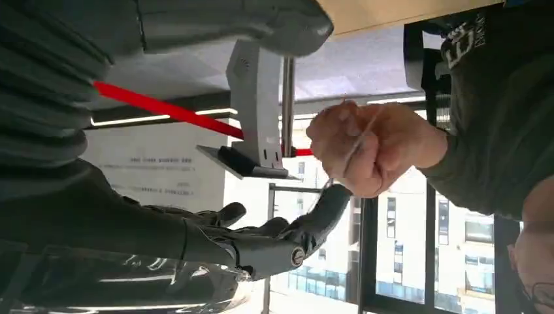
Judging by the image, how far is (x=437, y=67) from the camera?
41.27 inches

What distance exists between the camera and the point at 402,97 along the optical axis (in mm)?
3072

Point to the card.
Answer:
(259, 104)

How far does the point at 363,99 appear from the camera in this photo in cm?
325.2
